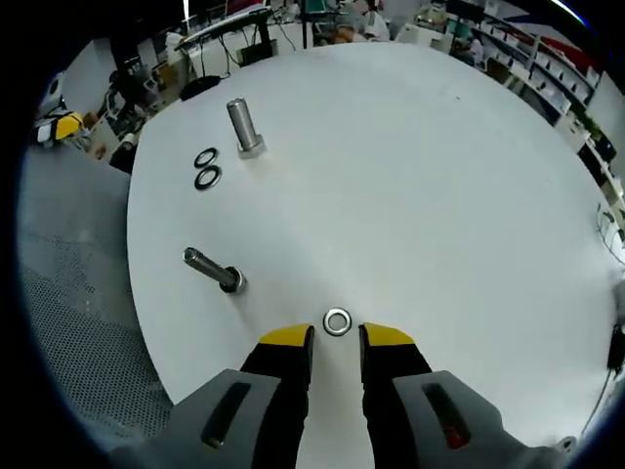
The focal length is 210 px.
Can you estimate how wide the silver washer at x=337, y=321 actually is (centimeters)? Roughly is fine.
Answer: Approximately 2 cm
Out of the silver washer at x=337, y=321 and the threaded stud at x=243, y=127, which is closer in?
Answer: The silver washer
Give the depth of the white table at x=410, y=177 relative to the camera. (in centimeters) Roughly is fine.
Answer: Approximately 18 cm
